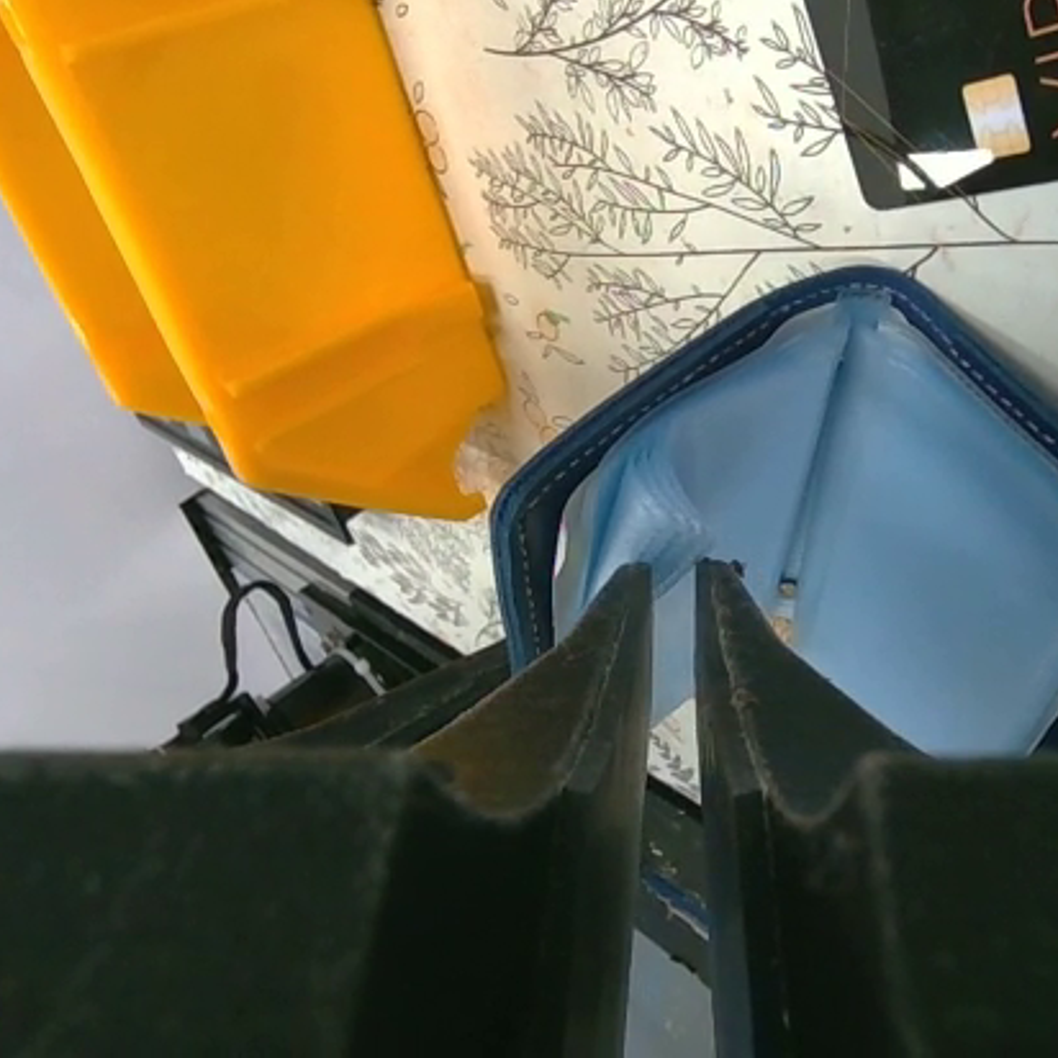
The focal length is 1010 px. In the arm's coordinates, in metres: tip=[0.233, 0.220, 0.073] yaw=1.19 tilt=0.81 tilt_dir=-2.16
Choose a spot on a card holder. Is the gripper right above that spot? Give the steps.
Card holder: pixel (979, 576)
Spot straight below the gripper: (873, 439)
Offset right in the picture ≈ 0.025 m
Offset up in the picture ≈ -0.014 m
Picture right, in the arm's axes = (cos(yaw), sin(yaw)) = (cos(1.19), sin(1.19)) = (0.372, 0.928)
Picture up, in the arm's axes = (-sin(yaw), cos(yaw)) = (-0.928, 0.372)
Move = offset right × picture right + offset up × picture up = 0.025 × (0.372, 0.928) + (-0.014) × (-0.928, 0.372) = (0.022, 0.018) m
New position = tip + move = (0.233, 0.220) + (0.022, 0.018) = (0.255, 0.238) m
Distance to move = √(0.022² + 0.018²) = 0.028 m
Lined up (within 0.02 m)? 0.028 ≥ 0.02, so no
